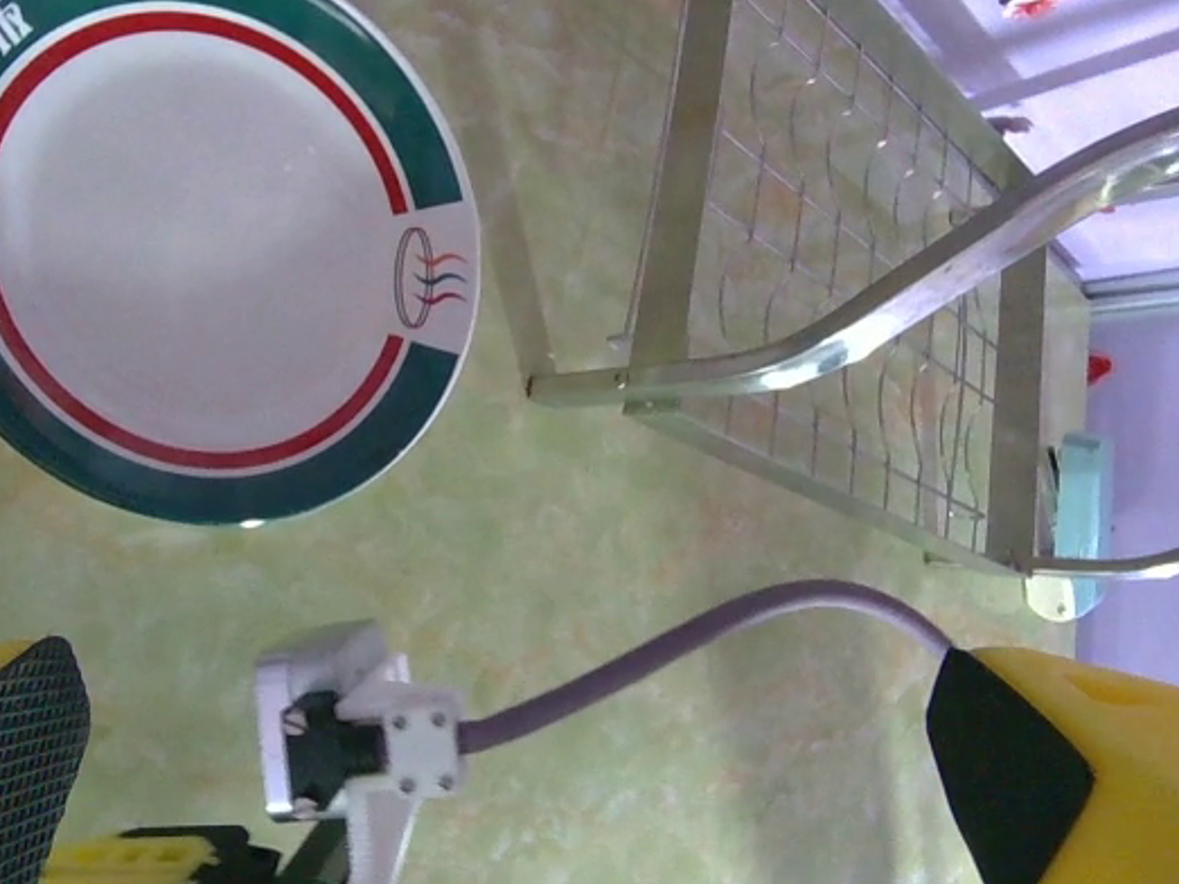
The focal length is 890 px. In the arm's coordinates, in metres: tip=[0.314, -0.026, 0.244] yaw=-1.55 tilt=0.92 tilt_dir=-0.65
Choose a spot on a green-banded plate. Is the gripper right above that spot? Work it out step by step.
Green-banded plate: at (185, 222)
Going straight down, the gripper lands at: (40, 541)
Offset right in the picture ≈ 0.035 m
Offset up in the picture ≈ 0.108 m
Picture right, in the arm's axes = (cos(yaw), sin(yaw)) = (cos(-1.55), sin(-1.55)) = (0.021, -1.000)
Picture up, in the arm's axes = (-sin(yaw), cos(yaw)) = (1.000, 0.021)
Move = offset right × picture right + offset up × picture up = 0.035 × (0.021, -1.000) + 0.108 × (1.000, 0.021) = (0.109, -0.033) m
New position = tip + move = (0.314, -0.026) + (0.109, -0.033) = (0.423, -0.059) m
Length of the move = √(0.109² + (-0.033)²) = 0.114 m
Lined up (within 0.02 m)? 0.114 ≥ 0.02, so no
